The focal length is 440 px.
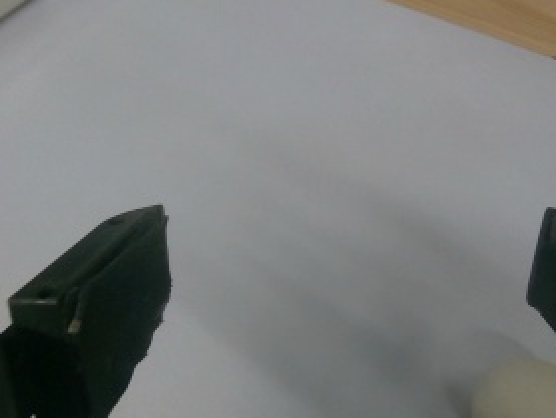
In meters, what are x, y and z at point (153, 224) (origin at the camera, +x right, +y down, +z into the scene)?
(-0.022, 0.003, 0.079)

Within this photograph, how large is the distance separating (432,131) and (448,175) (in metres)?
0.03

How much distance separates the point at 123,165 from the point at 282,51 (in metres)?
0.12

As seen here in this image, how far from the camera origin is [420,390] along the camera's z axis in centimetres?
17.5

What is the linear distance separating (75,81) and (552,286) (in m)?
0.30

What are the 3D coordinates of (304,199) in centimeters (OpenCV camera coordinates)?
(1.4, -0.5, 22.7)

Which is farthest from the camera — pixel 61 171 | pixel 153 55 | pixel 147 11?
pixel 147 11

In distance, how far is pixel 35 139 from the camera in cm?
27.3

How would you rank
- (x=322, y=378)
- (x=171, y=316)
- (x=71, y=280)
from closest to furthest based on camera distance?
1. (x=71, y=280)
2. (x=322, y=378)
3. (x=171, y=316)

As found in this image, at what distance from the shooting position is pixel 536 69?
0.826ft

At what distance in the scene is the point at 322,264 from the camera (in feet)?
0.68

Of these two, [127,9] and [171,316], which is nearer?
[171,316]

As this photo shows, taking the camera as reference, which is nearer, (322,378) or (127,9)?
(322,378)

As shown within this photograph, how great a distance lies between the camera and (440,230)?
0.684ft

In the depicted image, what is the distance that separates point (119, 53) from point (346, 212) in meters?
0.20

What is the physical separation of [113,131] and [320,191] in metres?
0.13

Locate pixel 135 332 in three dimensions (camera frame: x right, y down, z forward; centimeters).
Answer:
(-2.4, 2.1, 7.5)

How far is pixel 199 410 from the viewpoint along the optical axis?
183 mm

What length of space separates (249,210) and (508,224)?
0.423 feet

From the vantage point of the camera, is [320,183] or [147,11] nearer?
[320,183]

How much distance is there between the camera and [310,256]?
21.1cm

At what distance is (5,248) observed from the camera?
23.6 cm

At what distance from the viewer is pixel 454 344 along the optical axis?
0.597ft
